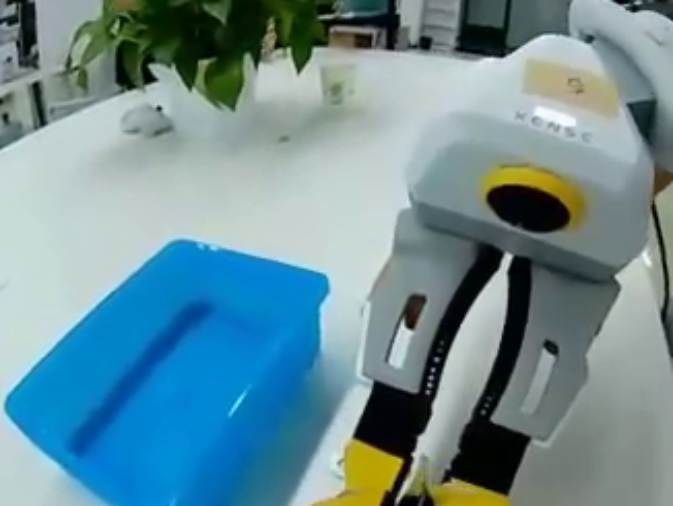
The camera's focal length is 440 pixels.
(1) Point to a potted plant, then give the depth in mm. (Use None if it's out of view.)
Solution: (211, 1), 451 millimetres
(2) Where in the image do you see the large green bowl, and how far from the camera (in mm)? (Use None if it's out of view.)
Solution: None
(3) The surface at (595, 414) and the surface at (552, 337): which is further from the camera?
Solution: surface at (595, 414)
